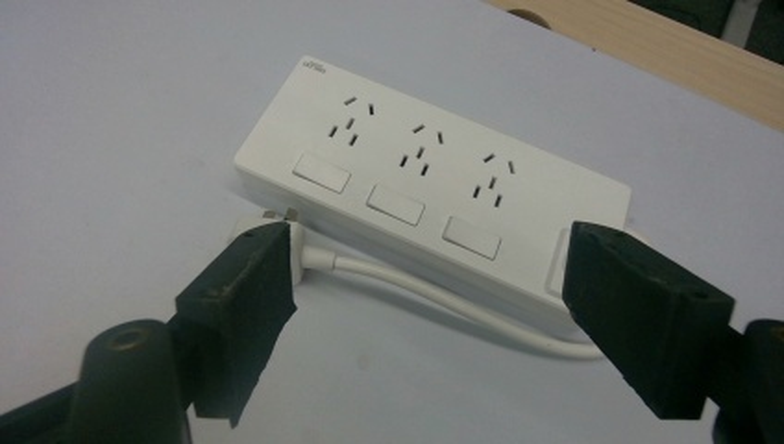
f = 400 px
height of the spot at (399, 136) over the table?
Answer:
About 25mm.
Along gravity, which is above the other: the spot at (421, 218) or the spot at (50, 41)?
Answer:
The spot at (421, 218).
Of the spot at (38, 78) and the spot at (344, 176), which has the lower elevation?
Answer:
The spot at (38, 78).
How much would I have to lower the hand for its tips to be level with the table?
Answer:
About 117mm.
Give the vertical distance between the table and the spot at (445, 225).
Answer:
About 24mm.
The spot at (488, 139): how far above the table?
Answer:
About 25mm.
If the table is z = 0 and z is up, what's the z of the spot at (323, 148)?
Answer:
About 24mm.
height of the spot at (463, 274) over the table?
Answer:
About 18mm.
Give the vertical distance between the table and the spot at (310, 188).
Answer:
About 24mm.
